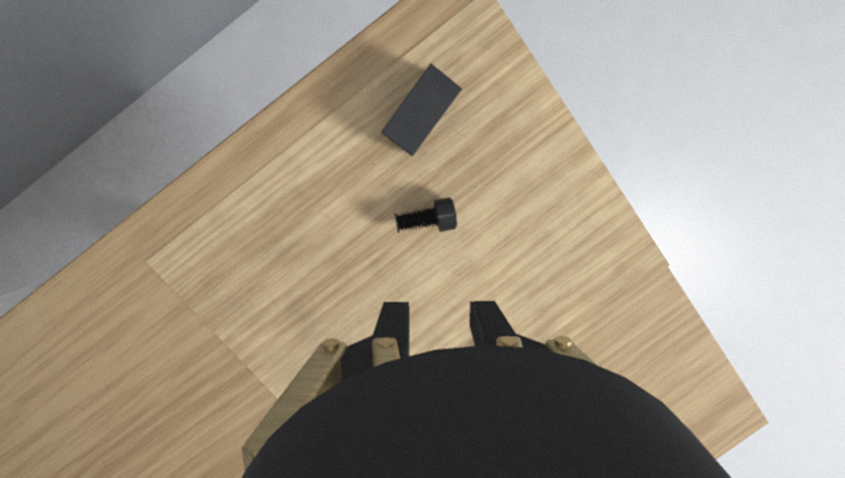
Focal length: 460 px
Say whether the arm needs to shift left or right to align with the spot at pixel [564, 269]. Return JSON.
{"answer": "right"}
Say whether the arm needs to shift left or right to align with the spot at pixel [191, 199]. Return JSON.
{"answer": "left"}
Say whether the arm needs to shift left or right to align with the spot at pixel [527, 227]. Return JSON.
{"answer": "right"}
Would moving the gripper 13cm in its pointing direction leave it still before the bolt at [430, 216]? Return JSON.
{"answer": true}
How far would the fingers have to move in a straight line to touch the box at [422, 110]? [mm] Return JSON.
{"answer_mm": 266}
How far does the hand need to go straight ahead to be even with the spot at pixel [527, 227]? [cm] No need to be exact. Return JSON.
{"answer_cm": 29}
